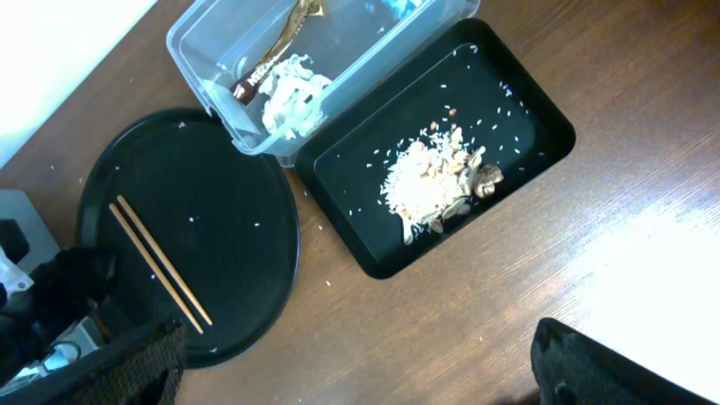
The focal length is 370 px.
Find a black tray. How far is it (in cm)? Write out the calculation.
Location: (466, 62)
Edge pixels: (333, 223), (529, 76)
Apparent size = √((529 - 333)² + (223 - 76)²) = 245 px
Real size ≈ 27.7 cm
Distance = focal length · real size / apparent size = 370 · 27.7 / 245 = 41.8 cm
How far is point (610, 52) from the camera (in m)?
0.40
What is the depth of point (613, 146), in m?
0.40
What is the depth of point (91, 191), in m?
0.55
